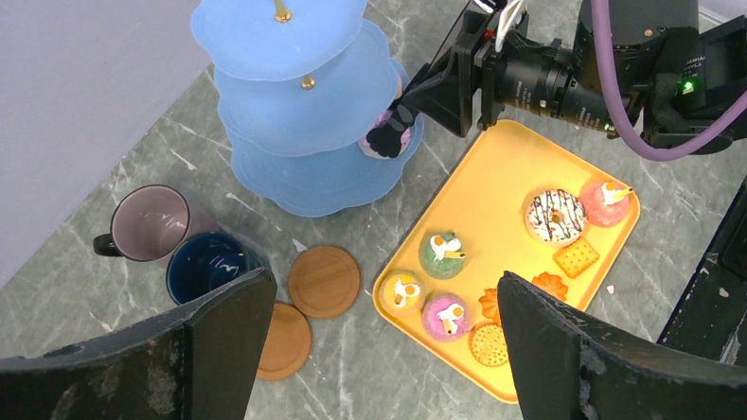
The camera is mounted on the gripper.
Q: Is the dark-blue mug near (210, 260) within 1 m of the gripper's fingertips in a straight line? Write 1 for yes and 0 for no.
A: 1
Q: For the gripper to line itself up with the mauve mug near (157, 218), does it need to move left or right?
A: left
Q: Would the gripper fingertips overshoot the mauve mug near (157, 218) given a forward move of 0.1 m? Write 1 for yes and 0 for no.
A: 0
